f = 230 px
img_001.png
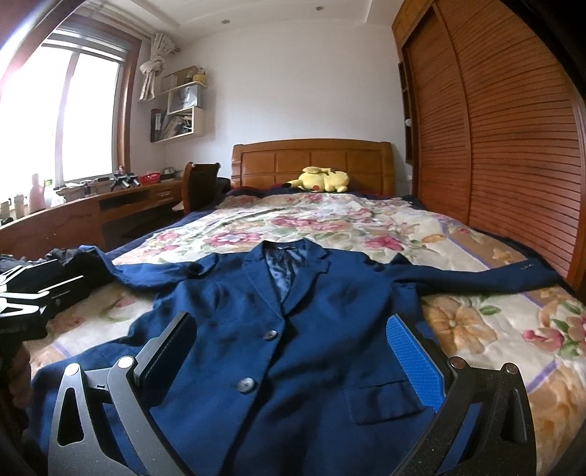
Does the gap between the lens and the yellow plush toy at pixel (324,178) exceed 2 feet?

yep

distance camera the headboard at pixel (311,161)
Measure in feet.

6

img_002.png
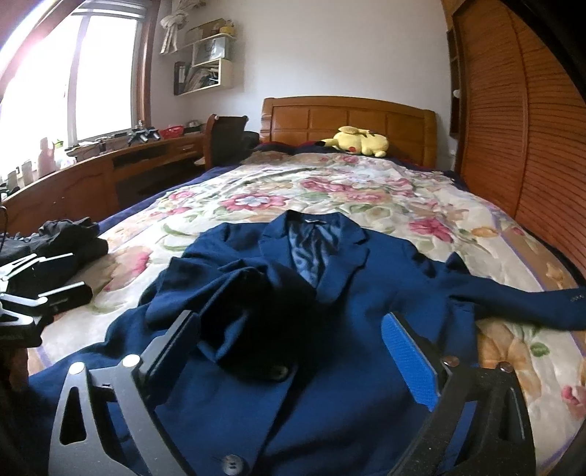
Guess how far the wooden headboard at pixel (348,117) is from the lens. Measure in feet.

5

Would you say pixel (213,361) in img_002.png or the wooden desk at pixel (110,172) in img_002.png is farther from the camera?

wooden desk at pixel (110,172) in img_002.png

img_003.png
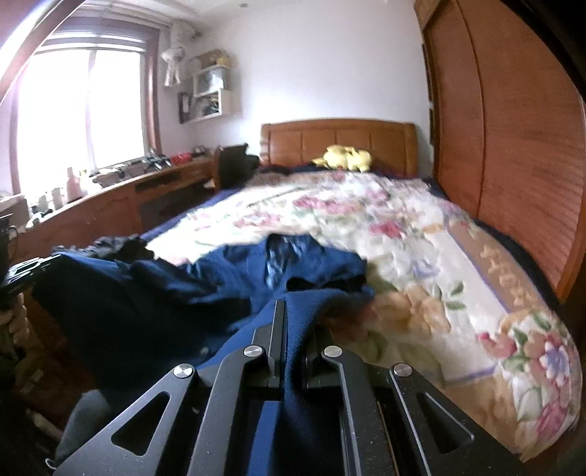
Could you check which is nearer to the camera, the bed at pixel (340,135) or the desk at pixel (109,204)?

desk

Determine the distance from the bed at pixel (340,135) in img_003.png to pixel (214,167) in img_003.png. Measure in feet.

4

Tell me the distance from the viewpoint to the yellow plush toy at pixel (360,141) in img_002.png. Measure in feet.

4

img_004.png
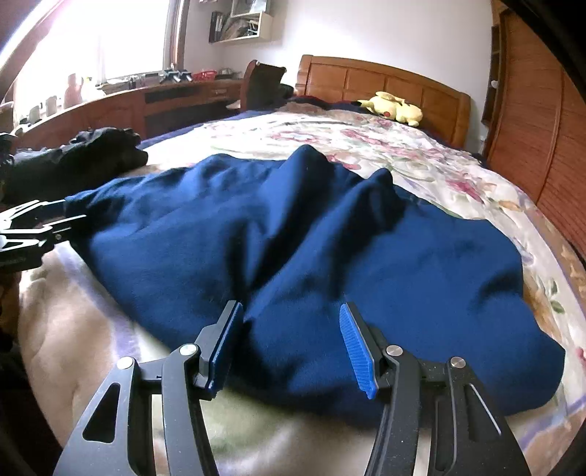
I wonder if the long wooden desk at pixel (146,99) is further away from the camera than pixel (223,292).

yep

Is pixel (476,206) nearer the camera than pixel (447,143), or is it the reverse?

pixel (476,206)

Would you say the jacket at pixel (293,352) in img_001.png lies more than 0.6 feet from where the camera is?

yep

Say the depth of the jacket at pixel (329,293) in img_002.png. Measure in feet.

1

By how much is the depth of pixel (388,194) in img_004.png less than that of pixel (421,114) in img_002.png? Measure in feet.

3

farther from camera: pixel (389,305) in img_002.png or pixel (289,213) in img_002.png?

pixel (289,213) in img_002.png

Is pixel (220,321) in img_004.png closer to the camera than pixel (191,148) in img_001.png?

yep

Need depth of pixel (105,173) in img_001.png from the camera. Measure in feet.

5

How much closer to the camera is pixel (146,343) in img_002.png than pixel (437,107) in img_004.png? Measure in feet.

3

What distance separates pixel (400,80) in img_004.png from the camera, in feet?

4

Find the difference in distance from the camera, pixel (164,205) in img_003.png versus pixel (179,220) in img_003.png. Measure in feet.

2

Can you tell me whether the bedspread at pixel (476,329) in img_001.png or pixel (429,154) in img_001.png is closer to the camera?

bedspread at pixel (476,329) in img_001.png

